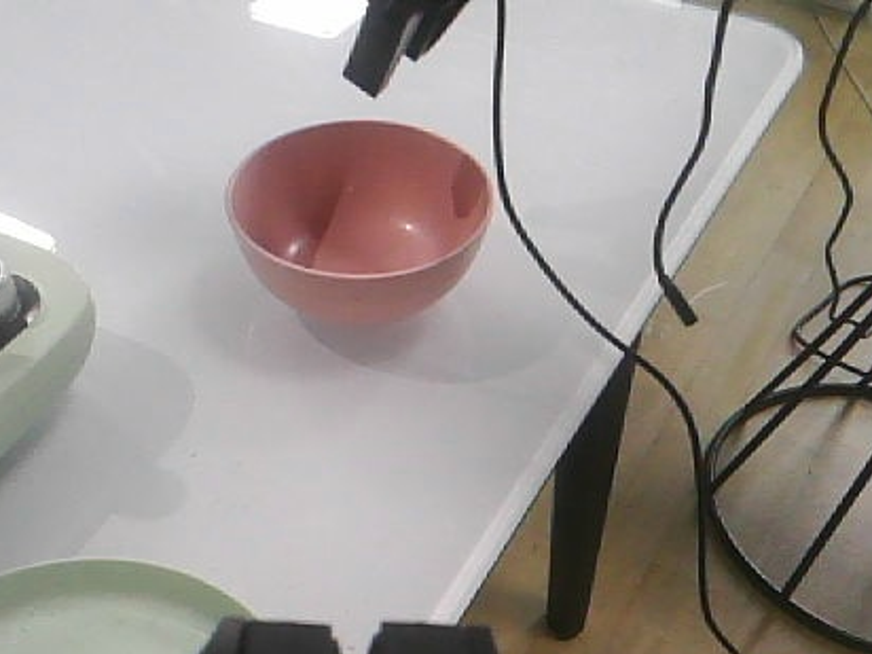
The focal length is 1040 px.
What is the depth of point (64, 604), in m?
0.42
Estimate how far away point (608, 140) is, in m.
0.66
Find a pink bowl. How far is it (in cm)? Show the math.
Position in the image: (358, 216)
Edge pixels: (231, 222), (487, 222)
Size in pixels = 487 - 231 = 256 px
Actual size ≈ 13.0 cm
Distance from the camera = focal length · actual size / size in pixels = 1040 · 13.0 / 256 = 52.8 cm
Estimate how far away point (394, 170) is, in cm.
56.2
